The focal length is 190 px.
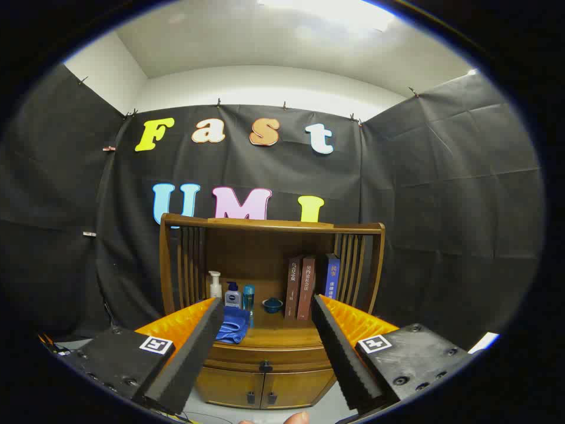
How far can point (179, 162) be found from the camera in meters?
1.10

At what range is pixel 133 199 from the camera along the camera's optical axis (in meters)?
1.00

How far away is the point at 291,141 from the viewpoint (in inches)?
48.57

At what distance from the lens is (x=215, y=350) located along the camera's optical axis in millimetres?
372

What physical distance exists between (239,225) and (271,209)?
69.6cm

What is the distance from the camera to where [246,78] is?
1.34 metres

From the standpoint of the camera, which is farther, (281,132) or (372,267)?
(281,132)

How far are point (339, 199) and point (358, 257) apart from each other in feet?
2.21

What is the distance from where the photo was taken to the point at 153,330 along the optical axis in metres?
0.07

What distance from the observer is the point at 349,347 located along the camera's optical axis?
65 millimetres

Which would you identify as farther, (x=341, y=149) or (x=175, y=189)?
(x=341, y=149)

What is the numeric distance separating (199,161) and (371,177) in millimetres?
1148

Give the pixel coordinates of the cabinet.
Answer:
(270, 377)

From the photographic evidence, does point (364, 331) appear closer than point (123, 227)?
Yes

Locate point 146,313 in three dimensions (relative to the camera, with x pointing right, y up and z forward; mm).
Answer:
(-957, -829, 930)

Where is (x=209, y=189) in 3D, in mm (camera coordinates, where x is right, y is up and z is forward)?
(-442, 162, 1104)

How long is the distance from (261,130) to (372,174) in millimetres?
833

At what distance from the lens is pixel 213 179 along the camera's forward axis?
111.7 cm
